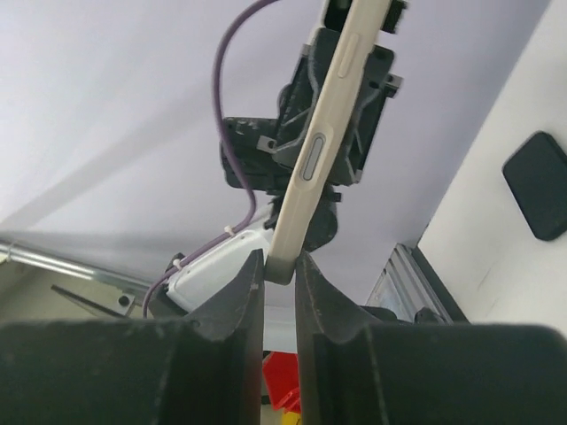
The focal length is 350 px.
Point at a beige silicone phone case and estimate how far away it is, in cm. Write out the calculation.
Location: (367, 13)
Edge pixels: (306, 132), (339, 144)
Span in pixels = √((339 - 306)² + (144 - 132)²) = 35 px
True span ≈ 1.3 cm
Depth = focal length × true span / span in pixels = 350 × 1.3 / 35 = 13.0 cm
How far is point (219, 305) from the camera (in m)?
0.087
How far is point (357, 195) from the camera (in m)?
0.748
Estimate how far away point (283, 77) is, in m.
0.641
